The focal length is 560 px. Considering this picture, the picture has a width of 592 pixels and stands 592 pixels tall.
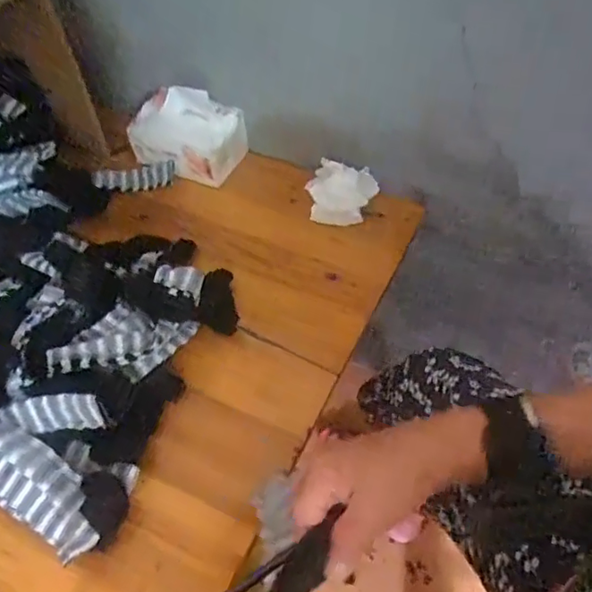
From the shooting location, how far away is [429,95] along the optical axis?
1.944 ft

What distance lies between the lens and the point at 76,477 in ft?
1.580

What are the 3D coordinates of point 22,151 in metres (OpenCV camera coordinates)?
(-0.316, -0.167, 0.643)

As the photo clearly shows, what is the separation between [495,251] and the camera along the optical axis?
701mm

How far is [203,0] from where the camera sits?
624mm

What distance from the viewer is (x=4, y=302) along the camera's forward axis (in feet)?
1.908

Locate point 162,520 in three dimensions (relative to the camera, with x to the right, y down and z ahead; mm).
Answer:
(-118, 198, 491)

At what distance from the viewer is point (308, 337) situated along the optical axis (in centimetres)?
59.7

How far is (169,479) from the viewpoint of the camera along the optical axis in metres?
0.513

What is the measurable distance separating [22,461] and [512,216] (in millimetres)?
558

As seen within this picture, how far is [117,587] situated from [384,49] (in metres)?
0.549

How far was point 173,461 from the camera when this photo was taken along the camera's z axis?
0.523m

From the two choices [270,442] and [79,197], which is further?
[79,197]

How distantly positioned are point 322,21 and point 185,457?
0.451m

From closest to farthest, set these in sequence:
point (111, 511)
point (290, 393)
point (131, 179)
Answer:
point (111, 511), point (290, 393), point (131, 179)

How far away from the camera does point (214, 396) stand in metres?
0.557

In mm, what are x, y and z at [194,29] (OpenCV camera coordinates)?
(-122, -322, 670)

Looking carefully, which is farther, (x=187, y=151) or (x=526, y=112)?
(x=187, y=151)

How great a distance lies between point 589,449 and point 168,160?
58.7cm

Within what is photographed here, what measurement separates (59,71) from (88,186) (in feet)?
0.457

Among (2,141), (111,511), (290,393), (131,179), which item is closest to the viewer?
(111,511)

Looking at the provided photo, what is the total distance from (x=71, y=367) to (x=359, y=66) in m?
0.425
